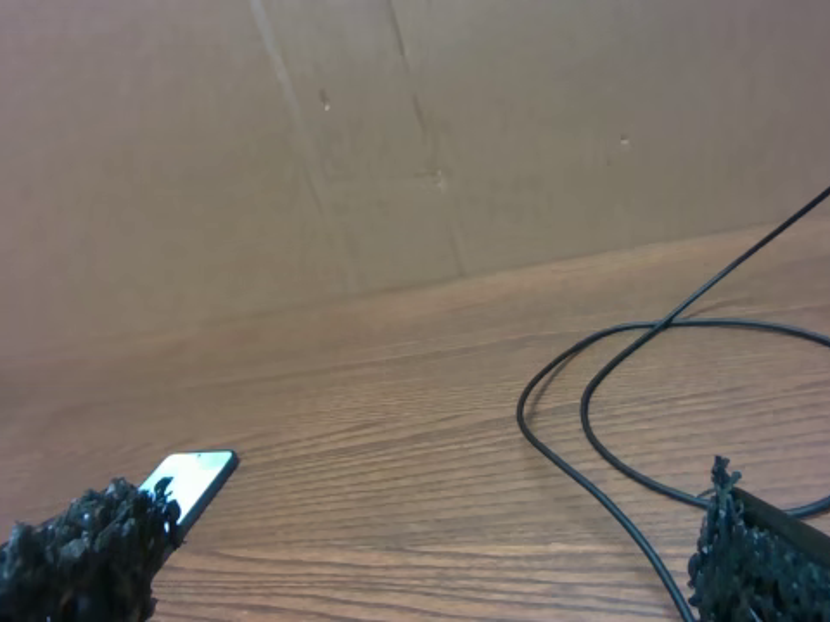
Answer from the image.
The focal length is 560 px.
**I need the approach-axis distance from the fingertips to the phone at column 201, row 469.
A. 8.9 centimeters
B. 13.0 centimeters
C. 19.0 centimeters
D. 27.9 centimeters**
D

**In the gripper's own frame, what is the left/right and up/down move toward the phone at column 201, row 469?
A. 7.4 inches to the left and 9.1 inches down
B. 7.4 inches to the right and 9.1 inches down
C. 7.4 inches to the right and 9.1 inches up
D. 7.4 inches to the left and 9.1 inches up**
A

